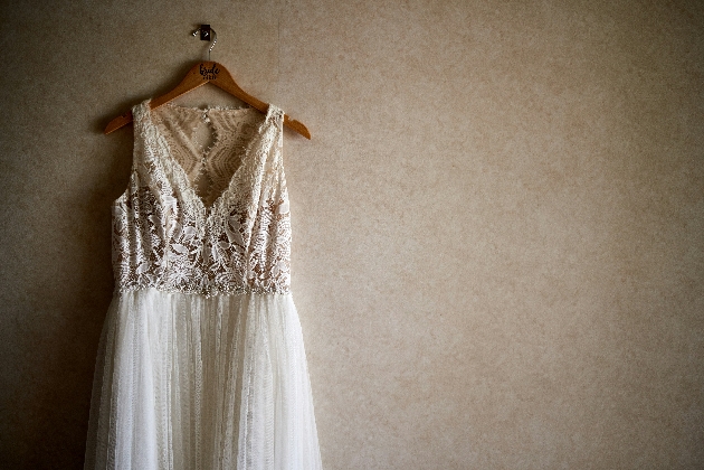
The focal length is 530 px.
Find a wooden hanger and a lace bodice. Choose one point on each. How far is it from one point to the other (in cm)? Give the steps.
Wooden hanger: at (203, 78), depth: about 116.7 cm
Lace bodice: at (205, 204), depth: about 114.7 cm
Difference in the image plane: about 27.9 cm
Depth difference = 116.7 - 114.7 = 2.0 cm
Total distance = sqrt(difference in the image plane^2 + depth difference^2) = sqrt(27.9^2 + 2.0^2) = 28.0 cm
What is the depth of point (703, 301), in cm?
126.4
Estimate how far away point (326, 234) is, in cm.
121.2
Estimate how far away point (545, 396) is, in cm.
123.9
